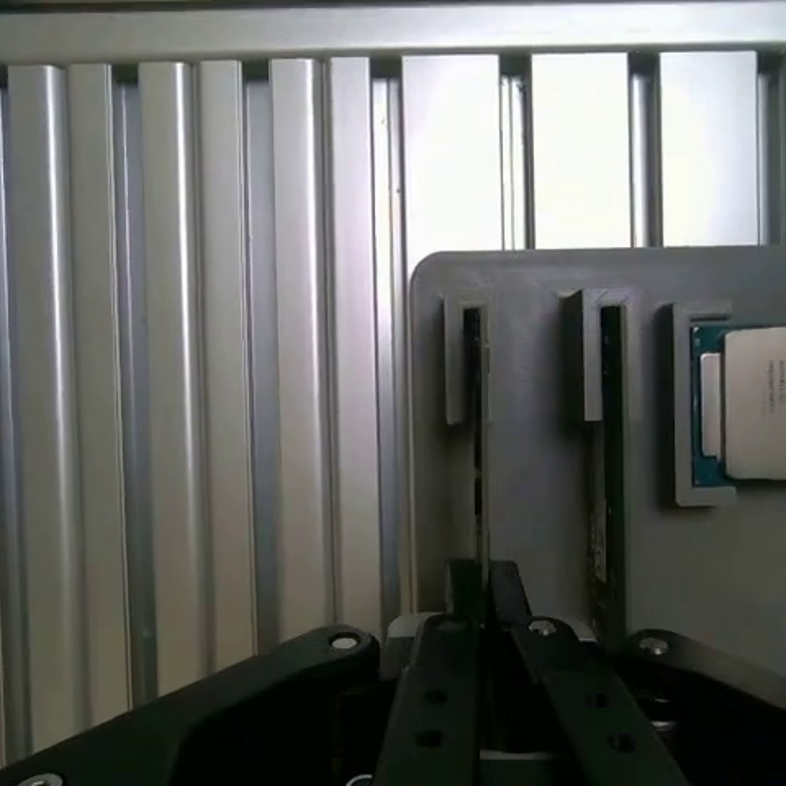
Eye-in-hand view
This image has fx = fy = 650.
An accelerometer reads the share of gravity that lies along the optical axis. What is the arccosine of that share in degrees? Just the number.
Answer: 3
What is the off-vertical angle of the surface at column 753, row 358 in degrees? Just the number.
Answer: 88
